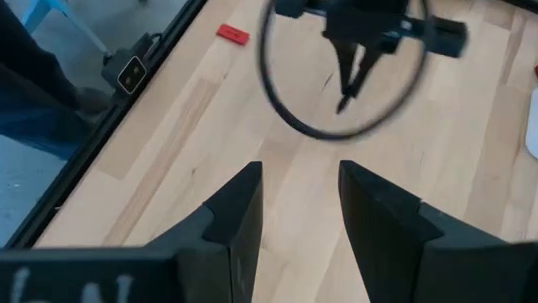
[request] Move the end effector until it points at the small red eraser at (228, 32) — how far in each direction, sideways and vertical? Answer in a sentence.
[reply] Move 0.085 m to the left and 0.008 m up to align with the small red eraser at (228, 32).
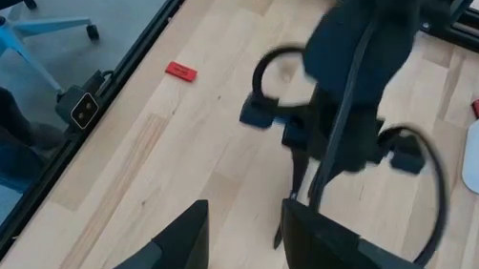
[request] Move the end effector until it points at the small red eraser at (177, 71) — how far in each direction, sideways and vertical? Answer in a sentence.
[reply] Move 0.082 m to the left and 0.017 m up to align with the small red eraser at (177, 71).
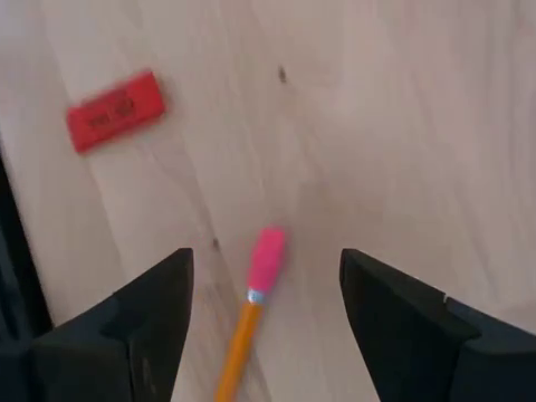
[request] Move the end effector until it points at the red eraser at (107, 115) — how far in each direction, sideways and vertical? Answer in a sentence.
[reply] Move 0.071 m to the left and 0.034 m up to align with the red eraser at (107, 115).
